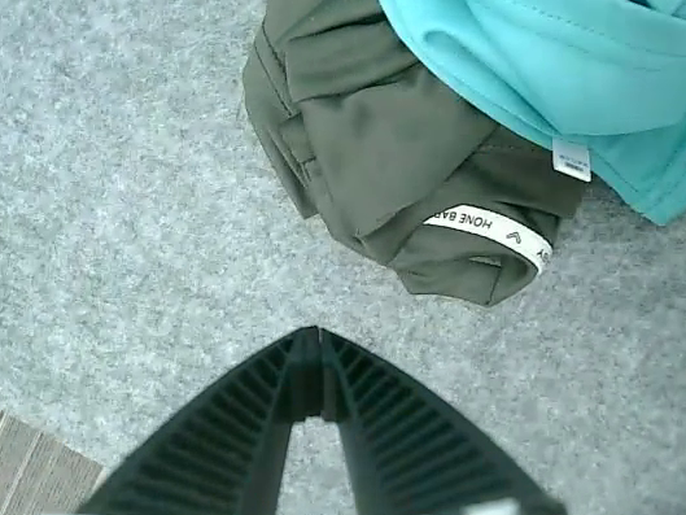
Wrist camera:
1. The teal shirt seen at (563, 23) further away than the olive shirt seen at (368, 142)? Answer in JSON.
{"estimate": false}
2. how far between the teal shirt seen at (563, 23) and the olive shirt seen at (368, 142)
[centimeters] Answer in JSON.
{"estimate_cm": 6.9}
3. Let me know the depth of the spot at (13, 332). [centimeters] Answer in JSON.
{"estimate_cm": 27.2}
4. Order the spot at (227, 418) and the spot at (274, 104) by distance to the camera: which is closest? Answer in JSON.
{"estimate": "spot at (227, 418)"}
